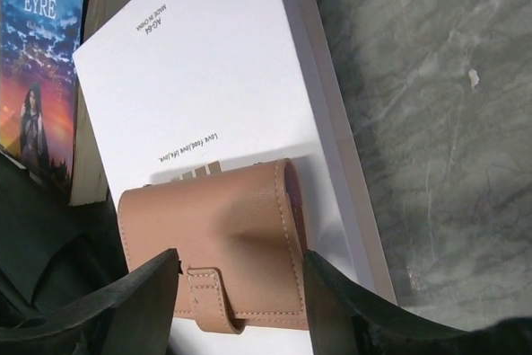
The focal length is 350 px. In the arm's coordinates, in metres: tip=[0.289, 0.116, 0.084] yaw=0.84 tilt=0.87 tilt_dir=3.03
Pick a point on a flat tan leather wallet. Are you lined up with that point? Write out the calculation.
Flat tan leather wallet: at (218, 229)
Where the gripper would land if lowered vertically: (250, 252)
Error right in the picture ≈ -0.017 m
Error up in the picture ≈ 0.008 m
Picture right, in the arm's axes = (cos(yaw), sin(yaw)) = (cos(0.84), sin(0.84)) = (0.667, 0.745)
Picture up, in the arm's axes = (-sin(yaw), cos(yaw)) = (-0.745, 0.667)
Move = error right * picture right + error up * picture up = -0.017 * (0.667, 0.745) + 0.008 * (-0.745, 0.667) = (-0.017, -0.007) m
Target = tip + move = (0.289, 0.116) + (-0.017, -0.007) = (0.272, 0.109) m
Distance to move = sqrt((-0.017)^2 + (-0.007)^2) = 0.018 m
Lined up (within 0.02 m)? 0.018 < 0.02, so yes
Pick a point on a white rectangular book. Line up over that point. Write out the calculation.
White rectangular book: at (200, 99)
Where the gripper would land if lowered vertically: (250, 252)
Error right in the picture ≈ -0.046 m
Error up in the picture ≈ 0.069 m
Picture right, in the arm's axes = (cos(yaw), sin(yaw)) = (cos(0.84), sin(0.84)) = (0.667, 0.745)
Picture up, in the arm's axes = (-sin(yaw), cos(yaw)) = (-0.745, 0.667)
Move = error right * picture right + error up * picture up = -0.046 * (0.667, 0.745) + 0.069 * (-0.745, 0.667) = (-0.082, 0.012) m
Target = tip + move = (0.289, 0.116) + (-0.082, 0.012) = (0.207, 0.128) m
Distance to move = sqrt((-0.082)^2 + 0.012^2) = 0.083 m
Lined up before the move (within 0.02 m)? 0.083 >= 0.02, so no
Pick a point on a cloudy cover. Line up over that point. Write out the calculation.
Cloudy cover: at (37, 99)
Where the gripper would land if lowered vertically: (250, 252)
Error right in the picture ≈ -0.242 m
Error up in the picture ≈ 0.083 m
Picture right, in the arm's axes = (cos(yaw), sin(yaw)) = (cos(0.84), sin(0.84)) = (0.667, 0.745)
Picture up, in the arm's axes = (-sin(yaw), cos(yaw)) = (-0.745, 0.667)
Move = error right * picture right + error up * picture up = -0.242 * (0.667, 0.745) + 0.083 * (-0.745, 0.667) = (-0.223, -0.125) m
Target = tip + move = (0.289, 0.116) + (-0.223, -0.125) = (0.066, -0.009) m
Distance to move = sqrt((-0.223)^2 + (-0.125)^2) = 0.256 m
Lined up before the move (within 0.02 m)? 0.256 >= 0.02, so no
